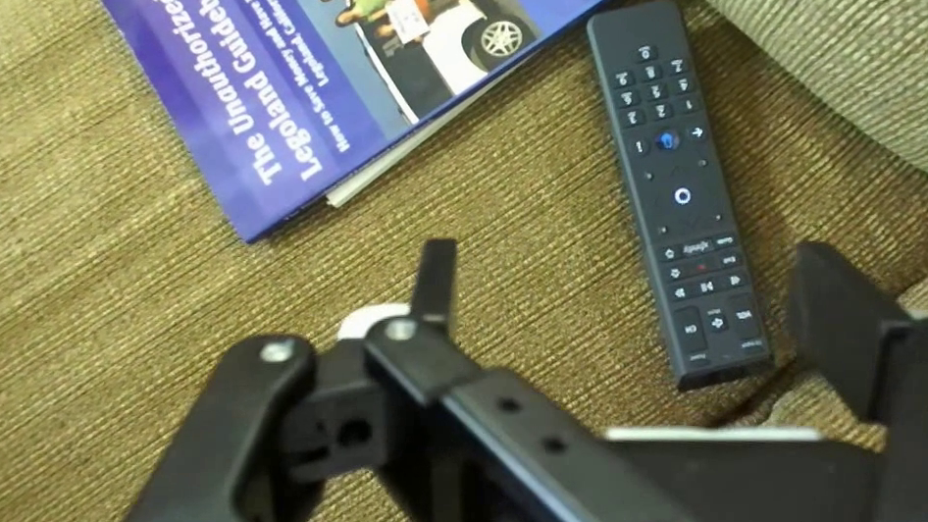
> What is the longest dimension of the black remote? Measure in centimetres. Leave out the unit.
17.8
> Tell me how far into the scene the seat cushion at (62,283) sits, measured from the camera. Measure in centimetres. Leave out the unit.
36.5
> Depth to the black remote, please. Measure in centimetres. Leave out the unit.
33.6
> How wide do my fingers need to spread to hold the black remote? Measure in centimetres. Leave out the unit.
4.4
